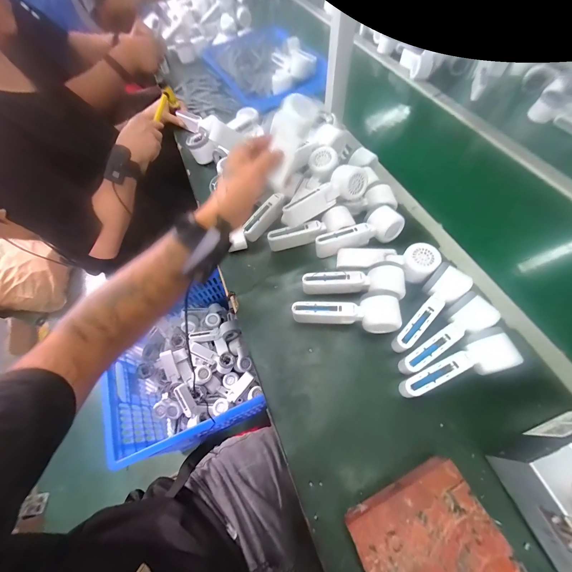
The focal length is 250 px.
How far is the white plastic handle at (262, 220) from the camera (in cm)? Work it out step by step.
Edges: (284, 195), (245, 238)
True size ≈ 11.6 cm
Size in the image = √((284 - 245)² + (238 - 195)²) = 58 px
Depth = focal length · true size / size in the image = 250 · 11.6 / 58 = 50.0 cm
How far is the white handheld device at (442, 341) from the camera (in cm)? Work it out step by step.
Edges: (405, 374), (489, 303)
True size ≈ 16.6 cm
Size in the image = √((489 - 405)² + (374 - 303)²) = 110 px
Depth = focal length · true size / size in the image = 250 · 16.6 / 110 = 37.7 cm
